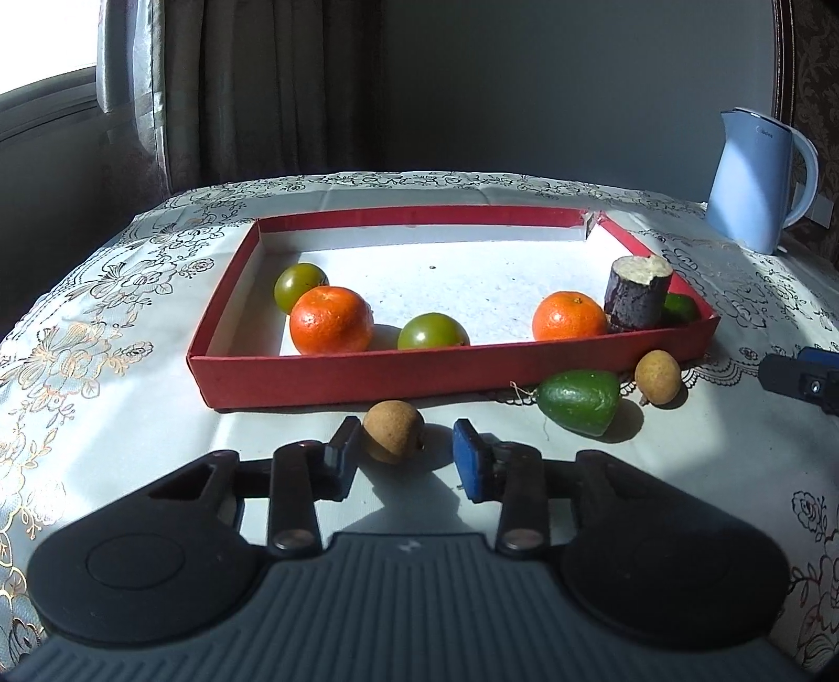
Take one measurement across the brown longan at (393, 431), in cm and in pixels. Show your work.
Real span ≈ 2.5 cm
Edge pixels: (393, 400), (393, 464)
Span in the image = 464 − 400 = 64 px
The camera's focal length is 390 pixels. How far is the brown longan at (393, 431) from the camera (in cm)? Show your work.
Distance from the camera = focal length × real span / span in the image = 390 × 2.5 / 64 = 15.2 cm
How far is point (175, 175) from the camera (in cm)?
55.0
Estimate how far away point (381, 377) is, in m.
0.169
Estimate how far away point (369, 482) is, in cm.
14.8
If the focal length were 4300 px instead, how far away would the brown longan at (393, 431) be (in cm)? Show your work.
Distance from the camera = focal length × real span / span in the image = 4300 × 2.5 / 64 = 168.0 cm
